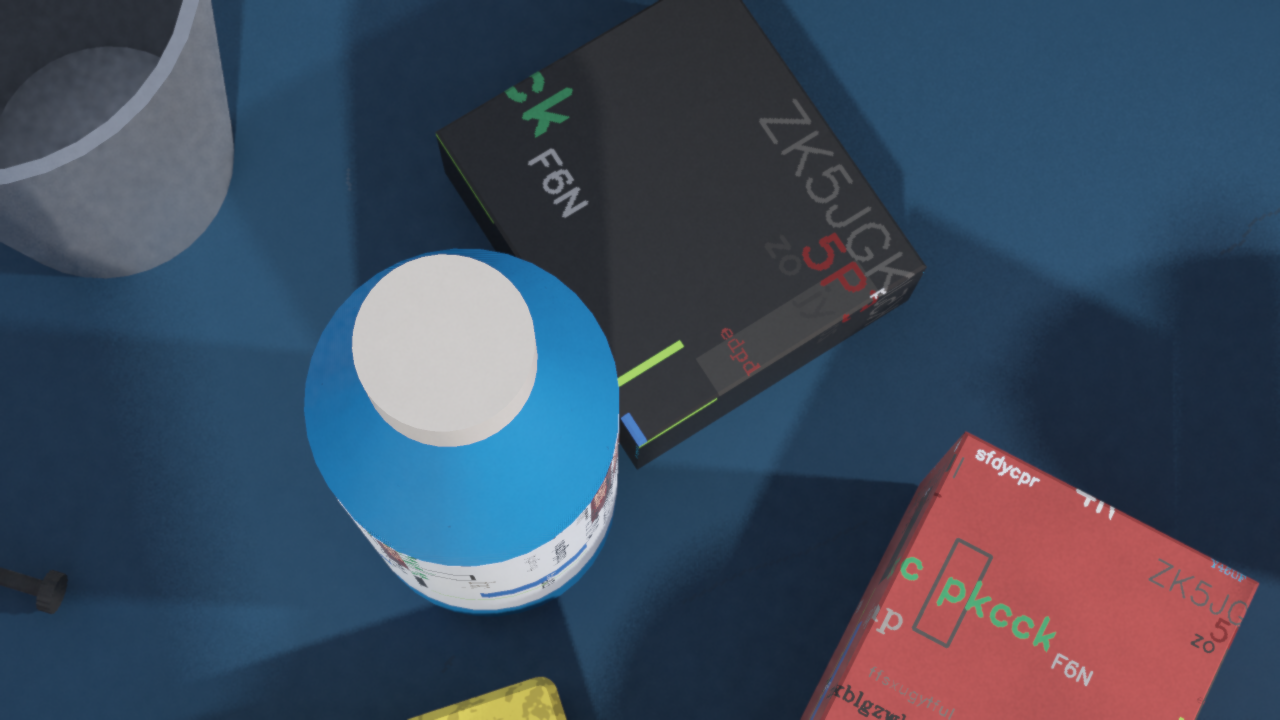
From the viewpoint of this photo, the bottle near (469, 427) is 13.0 inches away.
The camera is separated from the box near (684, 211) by 18.1 inches.
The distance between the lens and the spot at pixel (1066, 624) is 16.0 inches.
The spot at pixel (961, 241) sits 19.4 inches from the camera.
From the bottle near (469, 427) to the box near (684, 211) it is 5.6 inches.
